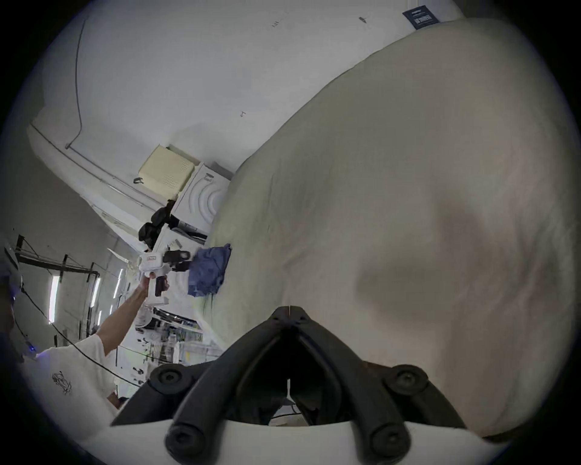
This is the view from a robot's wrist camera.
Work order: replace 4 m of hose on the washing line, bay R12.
What distance is the surface at (356, 132) from the camera at in metres? No need to be exact. Tell me briefly. Answer: Around 0.28 metres.
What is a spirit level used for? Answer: It is used to check whether a surface is perfectly horizontal or vertical.
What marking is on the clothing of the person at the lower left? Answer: There is a small dark printed design on it.
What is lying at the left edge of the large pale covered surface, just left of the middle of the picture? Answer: It is a crumpled piece of blue fabric.
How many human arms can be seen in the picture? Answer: One arm can be seen.
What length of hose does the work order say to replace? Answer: 4 m
